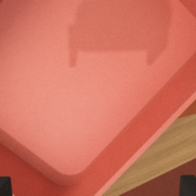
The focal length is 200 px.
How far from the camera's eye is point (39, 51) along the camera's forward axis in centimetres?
25.4

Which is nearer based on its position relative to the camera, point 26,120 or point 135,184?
point 26,120

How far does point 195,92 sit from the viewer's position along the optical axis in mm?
207

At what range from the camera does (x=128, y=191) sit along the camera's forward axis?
1.249 meters

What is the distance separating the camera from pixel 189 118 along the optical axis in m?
0.283

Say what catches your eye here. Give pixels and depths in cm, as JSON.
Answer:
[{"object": "bin", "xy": [81, 85], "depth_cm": 26.4}]

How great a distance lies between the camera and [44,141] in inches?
10.92

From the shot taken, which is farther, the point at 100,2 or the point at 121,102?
the point at 121,102

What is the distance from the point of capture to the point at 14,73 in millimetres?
257

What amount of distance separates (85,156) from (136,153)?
0.302 feet

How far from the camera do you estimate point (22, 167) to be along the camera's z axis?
0.874ft

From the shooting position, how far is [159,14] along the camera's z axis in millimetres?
251

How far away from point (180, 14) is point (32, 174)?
11.07 inches

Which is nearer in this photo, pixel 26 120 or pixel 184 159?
pixel 26 120

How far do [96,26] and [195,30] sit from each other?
126 millimetres

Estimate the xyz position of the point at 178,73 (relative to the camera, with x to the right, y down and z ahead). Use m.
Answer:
(0.105, -0.032, 0.266)

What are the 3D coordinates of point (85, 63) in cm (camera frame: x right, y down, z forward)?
(-1.7, -4.4, 25.9)

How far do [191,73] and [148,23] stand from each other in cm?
8.1
